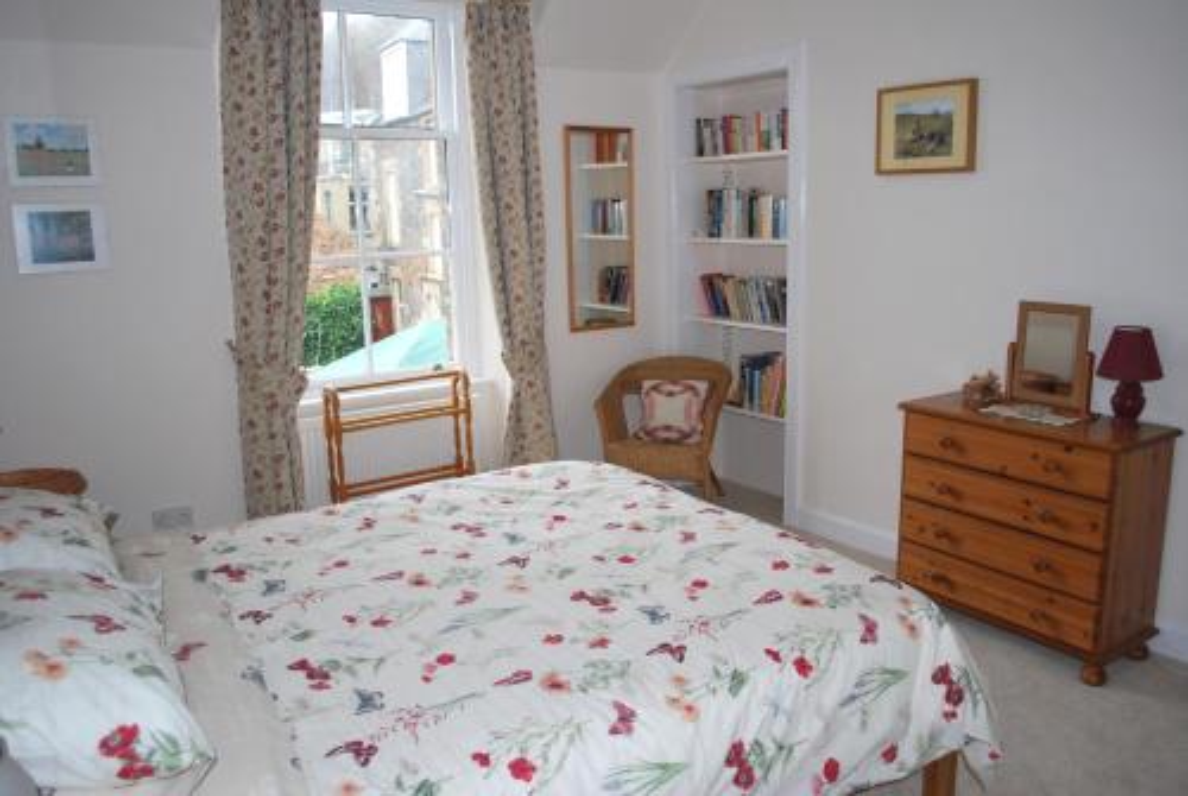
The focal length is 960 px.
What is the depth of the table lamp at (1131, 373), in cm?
295.9
